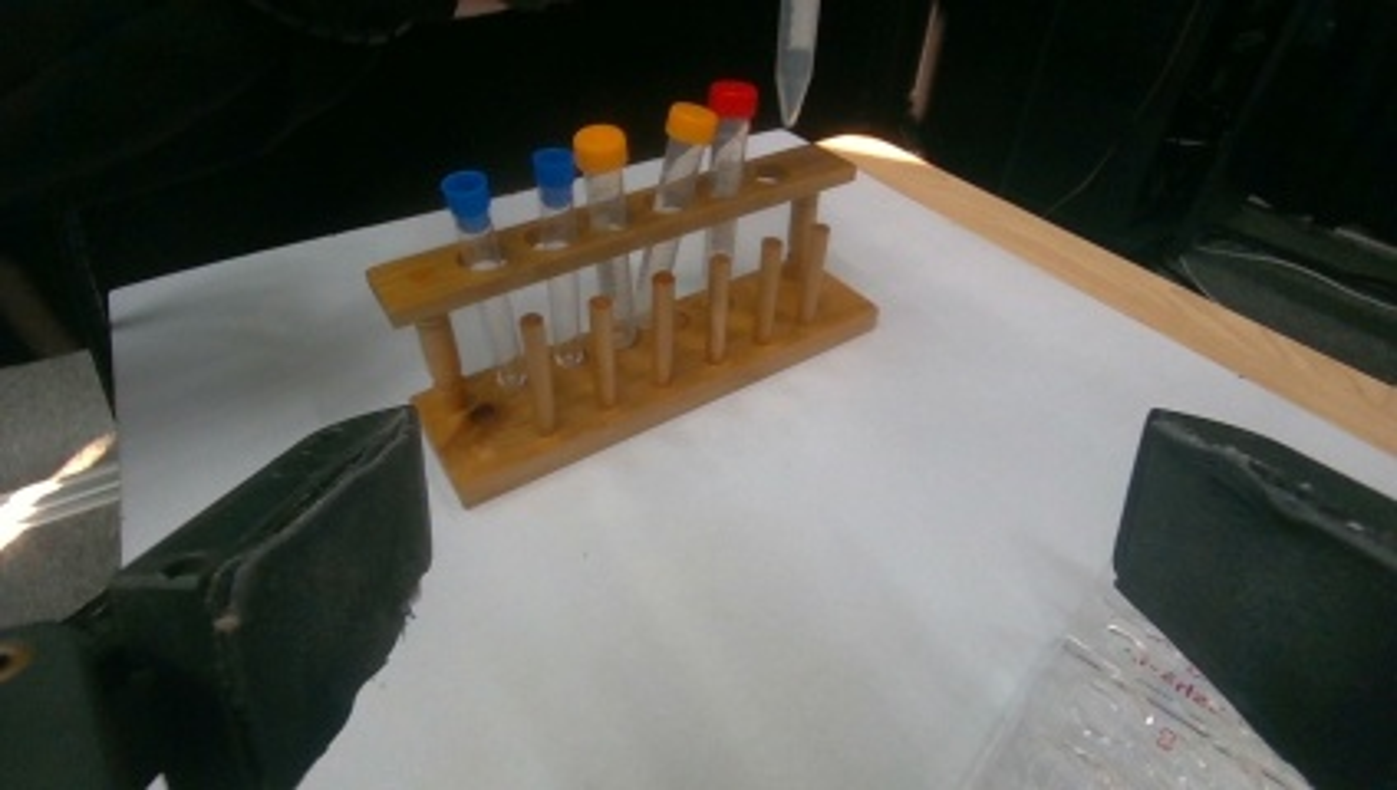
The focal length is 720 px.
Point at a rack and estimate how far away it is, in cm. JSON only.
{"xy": [726, 337], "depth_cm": 37.0}
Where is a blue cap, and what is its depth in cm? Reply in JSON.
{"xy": [555, 169], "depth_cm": 28.0}
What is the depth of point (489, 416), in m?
0.325
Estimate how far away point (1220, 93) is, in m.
1.405
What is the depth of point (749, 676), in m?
0.248
